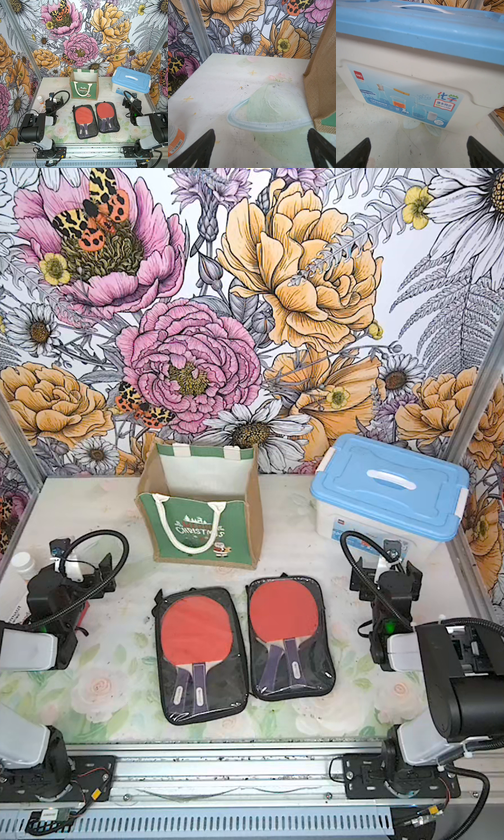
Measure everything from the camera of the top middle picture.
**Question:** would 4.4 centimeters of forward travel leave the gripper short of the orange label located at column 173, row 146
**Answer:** No.

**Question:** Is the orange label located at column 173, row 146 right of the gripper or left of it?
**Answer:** Left.

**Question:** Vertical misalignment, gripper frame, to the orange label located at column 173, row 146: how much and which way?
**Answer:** Down 6.6 centimeters.

